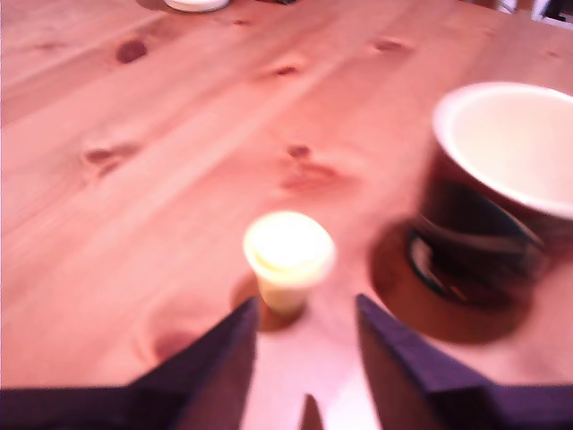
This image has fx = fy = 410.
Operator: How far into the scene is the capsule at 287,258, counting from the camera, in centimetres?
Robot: 16.0
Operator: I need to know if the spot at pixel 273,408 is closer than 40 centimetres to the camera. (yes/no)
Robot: yes
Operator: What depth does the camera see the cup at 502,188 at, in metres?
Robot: 0.141
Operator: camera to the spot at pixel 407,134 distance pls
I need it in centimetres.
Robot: 28.9
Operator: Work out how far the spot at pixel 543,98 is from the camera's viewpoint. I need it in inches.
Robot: 7.2
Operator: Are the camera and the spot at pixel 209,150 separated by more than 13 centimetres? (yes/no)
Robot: yes
